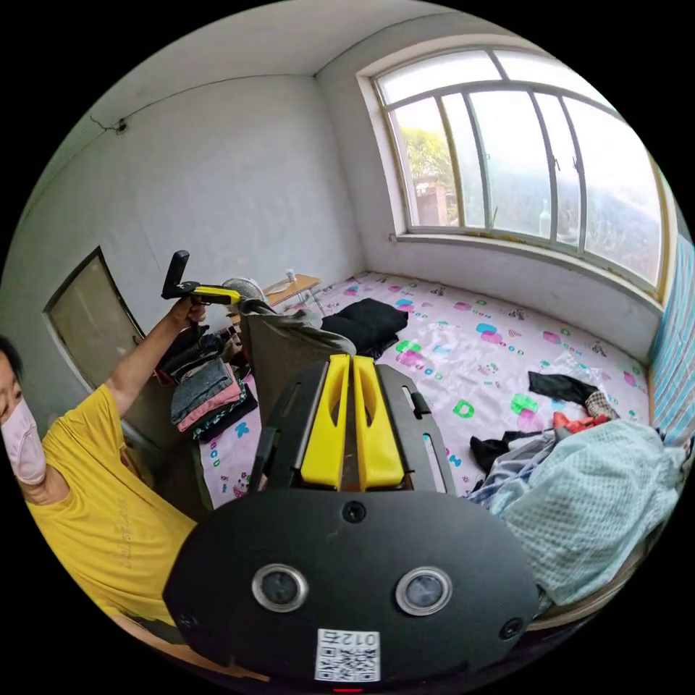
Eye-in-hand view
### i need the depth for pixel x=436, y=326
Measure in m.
1.169

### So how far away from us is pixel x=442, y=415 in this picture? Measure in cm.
73.0

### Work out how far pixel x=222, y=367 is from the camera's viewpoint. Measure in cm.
91.4

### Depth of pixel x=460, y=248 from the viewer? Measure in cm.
127.3

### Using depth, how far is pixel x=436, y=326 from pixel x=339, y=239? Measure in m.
1.418

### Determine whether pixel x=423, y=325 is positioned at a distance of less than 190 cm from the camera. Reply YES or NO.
YES

